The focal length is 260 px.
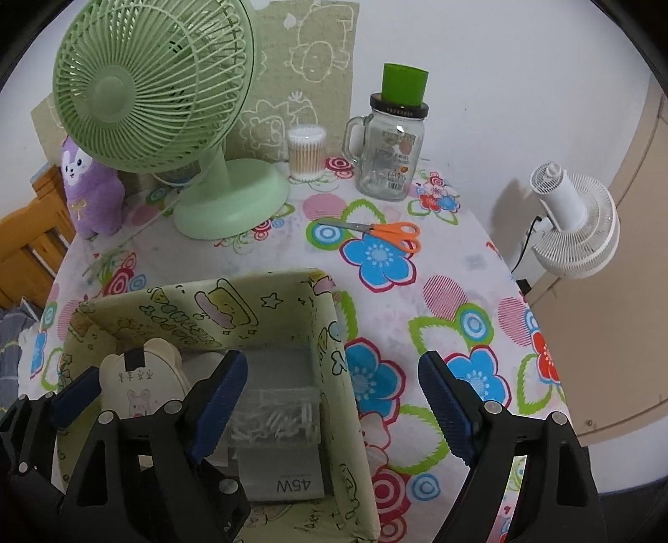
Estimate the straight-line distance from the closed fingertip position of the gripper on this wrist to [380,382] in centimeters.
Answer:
9.6

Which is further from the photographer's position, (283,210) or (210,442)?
(283,210)

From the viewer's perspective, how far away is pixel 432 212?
33.4 cm

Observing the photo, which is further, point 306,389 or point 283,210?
point 283,210

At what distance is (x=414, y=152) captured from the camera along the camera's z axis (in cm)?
27.4

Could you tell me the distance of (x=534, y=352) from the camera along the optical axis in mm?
217

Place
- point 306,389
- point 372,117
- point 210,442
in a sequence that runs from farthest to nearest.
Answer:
point 372,117
point 306,389
point 210,442

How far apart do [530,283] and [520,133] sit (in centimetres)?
96.6

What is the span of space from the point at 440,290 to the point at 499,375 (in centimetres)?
11.1

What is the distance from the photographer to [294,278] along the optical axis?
14.6 cm

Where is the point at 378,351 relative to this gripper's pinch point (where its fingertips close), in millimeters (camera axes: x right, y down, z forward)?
(40, 21, 91)

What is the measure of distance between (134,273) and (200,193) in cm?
14.0

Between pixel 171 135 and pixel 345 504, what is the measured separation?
0.27 metres

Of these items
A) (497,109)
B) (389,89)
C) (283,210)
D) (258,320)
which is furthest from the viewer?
(497,109)

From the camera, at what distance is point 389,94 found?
0.742ft

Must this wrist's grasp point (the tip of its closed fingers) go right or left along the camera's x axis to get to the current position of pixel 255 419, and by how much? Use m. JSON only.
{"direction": "left", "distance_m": 0.039}

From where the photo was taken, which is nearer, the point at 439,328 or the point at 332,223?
the point at 439,328

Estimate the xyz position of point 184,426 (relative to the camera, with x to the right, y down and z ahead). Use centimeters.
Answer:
(-4.8, 4.5, 6.4)

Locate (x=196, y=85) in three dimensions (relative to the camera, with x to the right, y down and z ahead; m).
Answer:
(-0.093, -0.138, 0.117)

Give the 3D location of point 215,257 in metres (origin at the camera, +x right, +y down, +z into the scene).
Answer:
(-0.135, -0.034, 0.274)

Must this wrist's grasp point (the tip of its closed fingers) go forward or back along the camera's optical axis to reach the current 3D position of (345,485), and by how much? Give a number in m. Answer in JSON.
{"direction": "back", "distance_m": 0.038}

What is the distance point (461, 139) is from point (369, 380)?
49.0 cm

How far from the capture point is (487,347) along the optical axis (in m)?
0.22

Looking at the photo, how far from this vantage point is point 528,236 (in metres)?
0.46

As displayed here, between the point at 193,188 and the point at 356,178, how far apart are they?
24.2 cm

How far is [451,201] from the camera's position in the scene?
1.160 feet

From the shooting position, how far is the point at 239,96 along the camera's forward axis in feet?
0.49
